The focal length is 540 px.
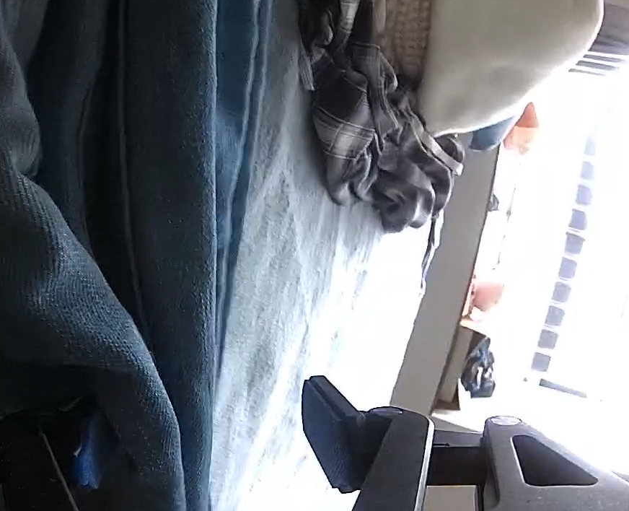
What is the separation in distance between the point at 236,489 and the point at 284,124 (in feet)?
0.916

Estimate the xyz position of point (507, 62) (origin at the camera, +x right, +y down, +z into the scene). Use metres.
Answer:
(0.185, -0.176, 0.461)

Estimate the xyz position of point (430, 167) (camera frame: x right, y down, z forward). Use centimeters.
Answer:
(12.7, -9.4, 57.6)

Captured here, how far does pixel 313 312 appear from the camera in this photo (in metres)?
0.467

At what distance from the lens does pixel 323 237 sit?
0.455 m

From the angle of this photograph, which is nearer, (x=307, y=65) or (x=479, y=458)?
(x=479, y=458)

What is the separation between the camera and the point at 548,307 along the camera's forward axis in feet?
8.189

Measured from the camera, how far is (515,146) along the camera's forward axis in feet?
6.509

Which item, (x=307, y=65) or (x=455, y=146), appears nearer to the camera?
(x=307, y=65)

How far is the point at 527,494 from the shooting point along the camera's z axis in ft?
0.238

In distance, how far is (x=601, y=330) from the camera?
2435mm

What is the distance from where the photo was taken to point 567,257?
2.441m

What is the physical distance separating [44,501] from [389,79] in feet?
1.239

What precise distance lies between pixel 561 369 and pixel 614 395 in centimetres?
34.4

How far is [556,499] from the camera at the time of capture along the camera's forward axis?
71 mm

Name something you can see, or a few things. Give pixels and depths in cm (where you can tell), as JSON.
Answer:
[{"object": "pale bed cover", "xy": [286, 326], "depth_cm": 41.3}, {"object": "blue knit garment", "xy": [70, 146]}, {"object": "plaid shirt", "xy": [358, 73], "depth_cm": 36.2}]

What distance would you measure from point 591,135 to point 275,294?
2.423 metres
